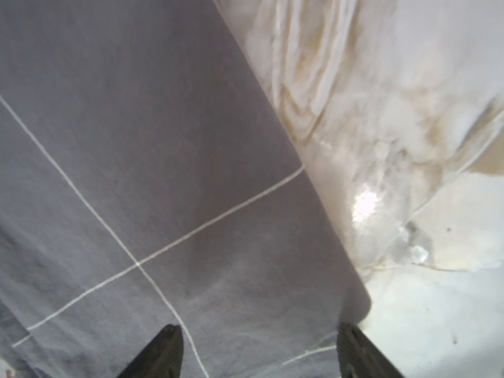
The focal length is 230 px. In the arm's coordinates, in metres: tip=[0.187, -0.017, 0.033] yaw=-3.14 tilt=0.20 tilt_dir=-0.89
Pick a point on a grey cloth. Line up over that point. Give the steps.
Grey cloth: pixel (94, 130)
Where the gripper would land: (268, 297)
Gap right in the image ≈ -0.071 m
Gap up in the image ≈ 0.074 m
Image right, in the arm's axes = (cos(yaw), sin(yaw)) = (cos(-3.14), sin(-3.14)) = (-1.000, -0.002)
Image up, in the arm's axes = (-sin(yaw), cos(yaw)) = (0.002, -1.000)
Move = gap right * image right + gap up * image up = -0.071 * (-1.000, -0.002) + 0.074 * (0.002, -1.000) = (0.071, -0.074) m
New position = tip + move = (0.187, -0.017) + (0.071, -0.074) = (0.258, -0.091) m
Length of the move = sqrt(0.071^2 + (-0.074)^2) = 0.103 m
Already lined up (within 0.02 m)? 0.103 >= 0.02, so no
